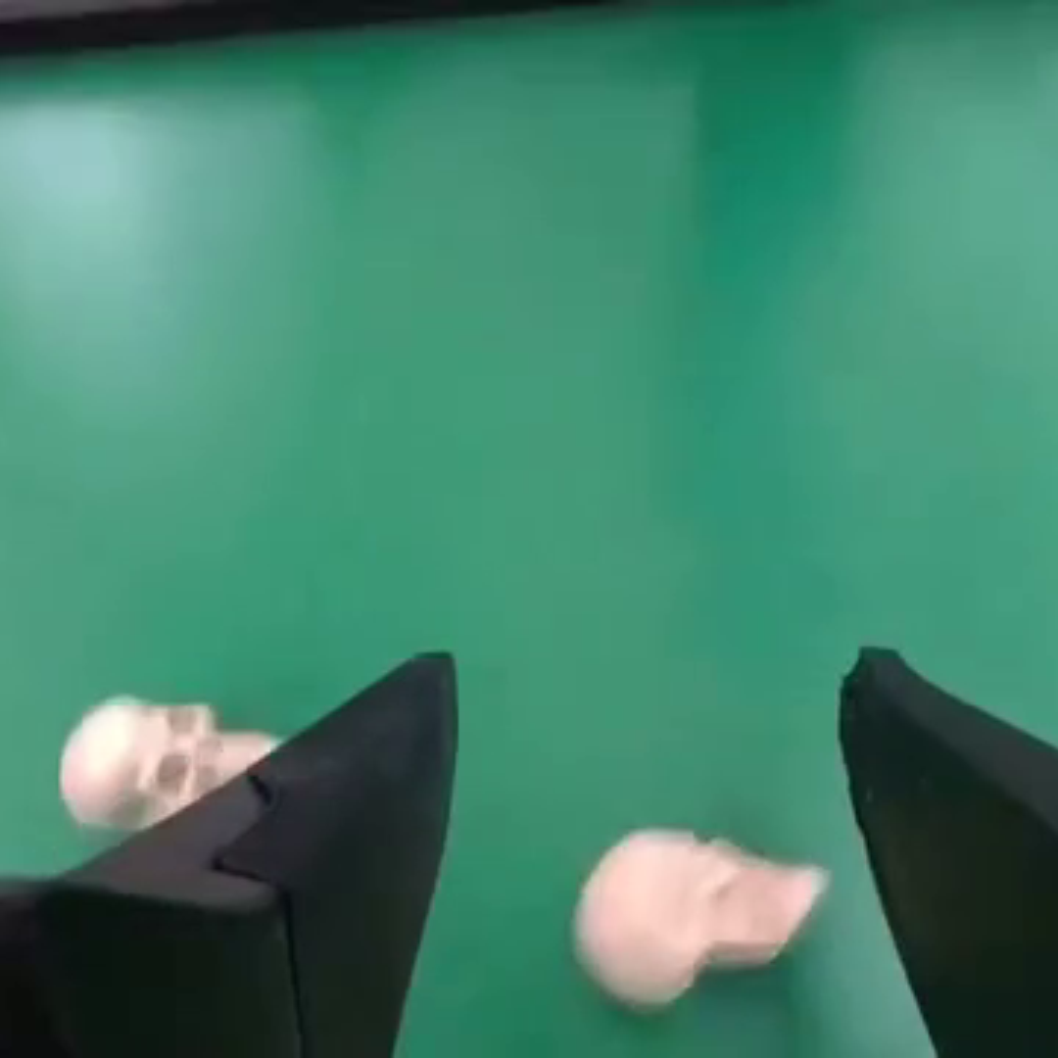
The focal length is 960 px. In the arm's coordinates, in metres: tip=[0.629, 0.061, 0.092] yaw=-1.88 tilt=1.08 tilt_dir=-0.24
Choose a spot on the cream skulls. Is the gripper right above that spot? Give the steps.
Cream skulls: at (686, 903)
Spot straight below the gripper: (655, 834)
Offset right in the image ≈ 0.003 m
Offset up in the image ≈ -0.010 m
Image right, in the arm's axes = (cos(yaw), sin(yaw)) = (cos(-1.88), sin(-1.88)) = (-0.304, -0.953)
Image up, in the arm's axes = (-sin(yaw), cos(yaw)) = (0.953, -0.304)
Move = offset right × image right + offset up × image up = 0.003 × (-0.304, -0.953) + (-0.010) × (0.953, -0.304) = (-0.010, 0.000) m
New position = tip + move = (0.629, 0.061) + (-0.010, 0.000) = (0.619, 0.061) m
Length of the move = √((-0.010)² + 0.000²) = 0.010 m
Lined up (within 0.02 m)? 0.010 < 0.02, so yes
